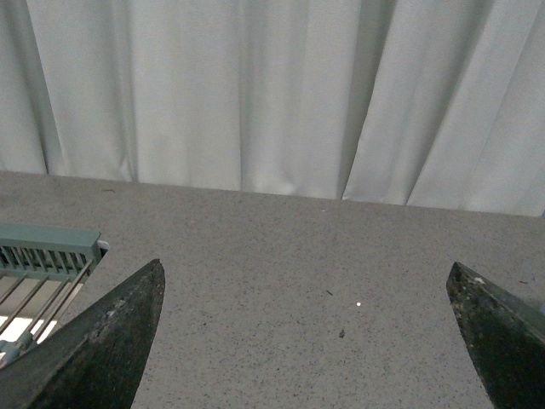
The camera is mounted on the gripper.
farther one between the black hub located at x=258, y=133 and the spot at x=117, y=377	not in view
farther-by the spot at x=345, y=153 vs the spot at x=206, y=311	20.8 centimeters
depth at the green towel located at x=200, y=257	not in view
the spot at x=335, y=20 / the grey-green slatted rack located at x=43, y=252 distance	53.6 centimeters
